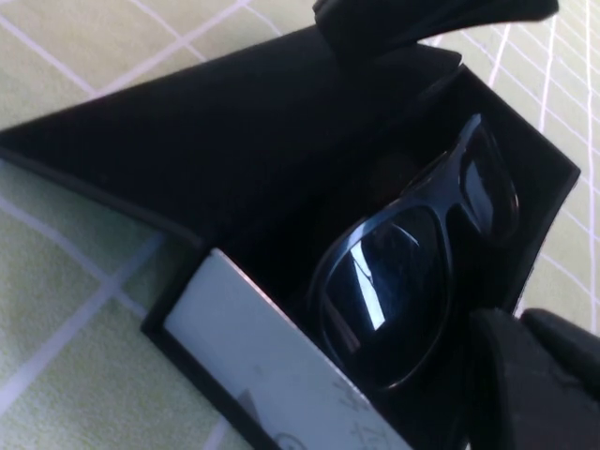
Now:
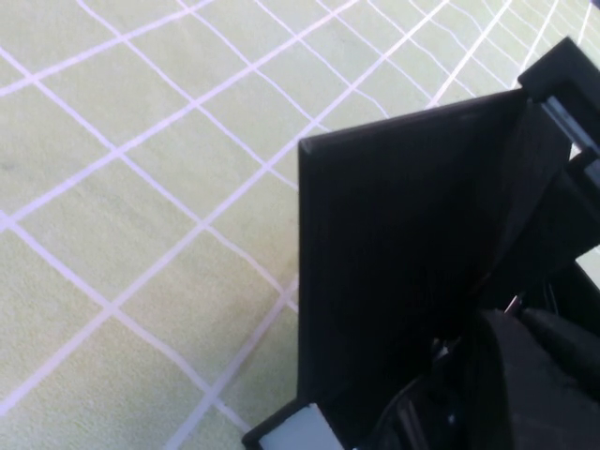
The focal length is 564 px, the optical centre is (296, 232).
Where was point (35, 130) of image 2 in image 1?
out of view
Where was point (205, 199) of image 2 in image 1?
[104, 65]
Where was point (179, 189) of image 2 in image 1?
[68, 51]
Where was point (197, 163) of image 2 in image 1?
[93, 25]
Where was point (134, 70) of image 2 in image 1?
out of view
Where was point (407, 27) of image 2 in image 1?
out of view
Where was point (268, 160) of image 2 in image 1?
[187, 34]
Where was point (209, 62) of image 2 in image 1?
out of view
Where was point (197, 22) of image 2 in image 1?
out of view
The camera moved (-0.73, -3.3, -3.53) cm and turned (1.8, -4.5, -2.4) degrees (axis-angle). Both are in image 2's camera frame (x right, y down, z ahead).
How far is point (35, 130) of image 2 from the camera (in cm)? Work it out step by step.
Same point in image 1: out of view, so can't triangulate
Estimated depth ~ 18.6 cm
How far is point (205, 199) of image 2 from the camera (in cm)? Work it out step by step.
Same point in image 1: (104, 65)
Lens distortion: small
Without the rotation = (104, 65) rotated by (-1.8, 4.5, 2.4) degrees = (160, 81)
Disparity in y = 81 - 199 = -118 px
Pixels from centre = 81 - 232 = -151 px
Depth = (focal length * move down - pixels from centre * move ahead) / disparity = (564 * (-3.3) - (-151) * (-3.53)) / (-118) = (-1861.2 - 533.03) / (-118) = -2394.23 / (-118) = 20.3 cm
